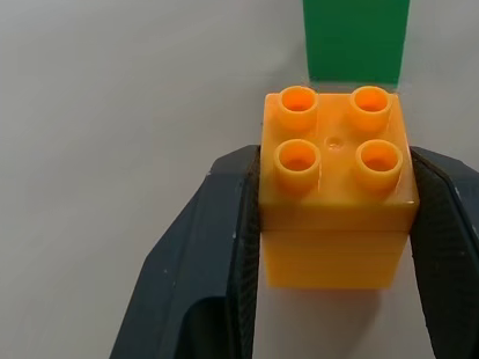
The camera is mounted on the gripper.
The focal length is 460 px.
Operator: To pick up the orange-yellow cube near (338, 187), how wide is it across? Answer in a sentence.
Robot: I'd put it at 0.030 metres.
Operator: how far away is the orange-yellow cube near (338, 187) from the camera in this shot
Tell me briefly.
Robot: Estimated at 0.087 metres.
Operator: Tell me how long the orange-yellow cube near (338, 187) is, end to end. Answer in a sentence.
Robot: It measures roughly 0.044 metres.
